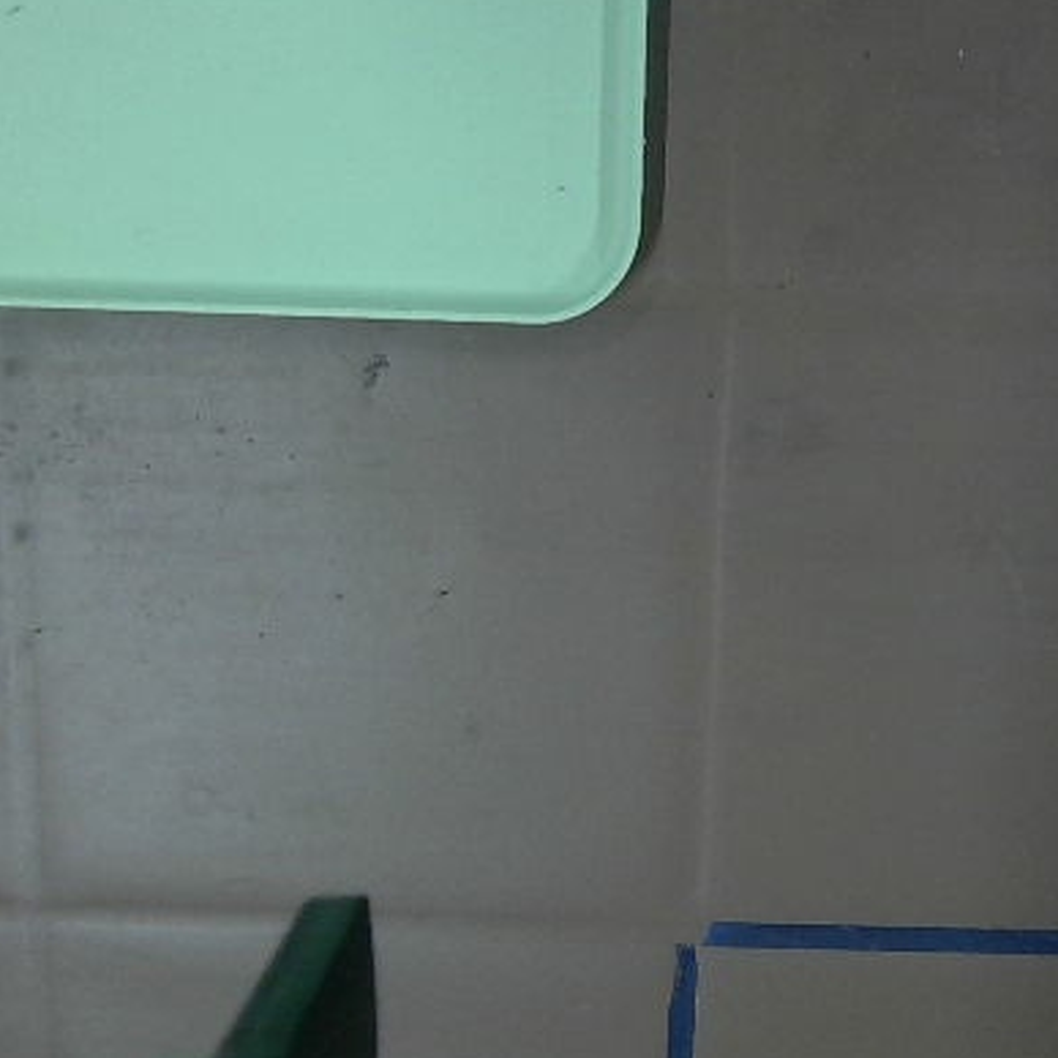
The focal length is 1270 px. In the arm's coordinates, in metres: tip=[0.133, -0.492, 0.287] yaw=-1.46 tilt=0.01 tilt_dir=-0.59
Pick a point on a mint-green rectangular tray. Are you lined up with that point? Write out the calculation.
Mint-green rectangular tray: at (244, 61)
Where the gripper would land: (690, 540)
Offset right in the image ≈ -0.144 m
Offset up in the image ≈ 0.166 m
Image right, in the arm's axes = (cos(yaw), sin(yaw)) = (cos(-1.46), sin(-1.46)) = (0.111, -0.994)
Image up, in the arm's axes = (-sin(yaw), cos(yaw)) = (0.994, 0.111)
Move = offset right × image right + offset up × image up = -0.144 × (0.111, -0.994) + 0.166 × (0.994, 0.111) = (0.149, 0.162) m
Goal = tip + move = (0.133, -0.492) + (0.149, 0.162) = (0.282, -0.330) m
Length of the move = √(0.149² + 0.162²) = 0.220 m
Lined up (within 0.02 m)? 0.220 ≥ 0.02, so no
